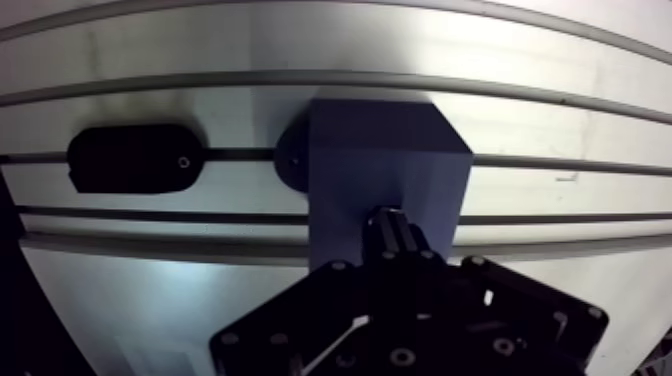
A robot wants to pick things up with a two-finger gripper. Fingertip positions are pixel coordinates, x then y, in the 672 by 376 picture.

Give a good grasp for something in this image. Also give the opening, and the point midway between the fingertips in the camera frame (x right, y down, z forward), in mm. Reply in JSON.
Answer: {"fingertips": [[111, 108], [135, 201]], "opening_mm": 70, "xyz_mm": [-133, -23, 233]}

